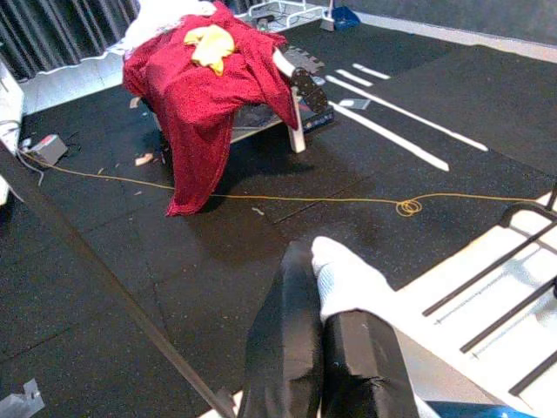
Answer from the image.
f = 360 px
Between pixel (x=242, y=31) and pixel (x=426, y=278), the lens is nearest to pixel (x=426, y=278).
Between pixel (x=502, y=185) and pixel (x=314, y=286), the nearer to the camera turns out to be pixel (x=314, y=286).
Between pixel (x=426, y=278) and pixel (x=242, y=31), the distance is 106.2 centimetres.
